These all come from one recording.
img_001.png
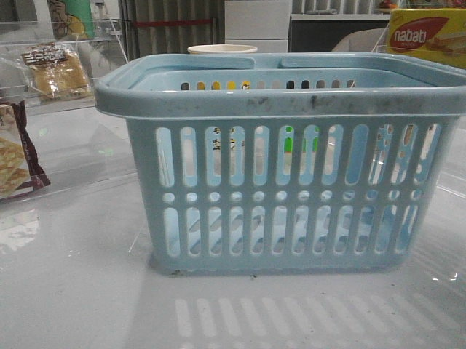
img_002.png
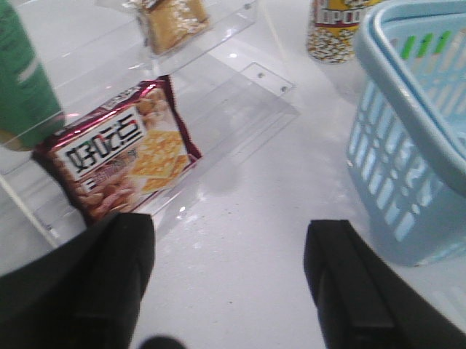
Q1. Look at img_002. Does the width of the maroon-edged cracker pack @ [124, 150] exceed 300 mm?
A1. no

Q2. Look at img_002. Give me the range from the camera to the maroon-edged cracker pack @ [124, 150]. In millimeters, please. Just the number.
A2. 351

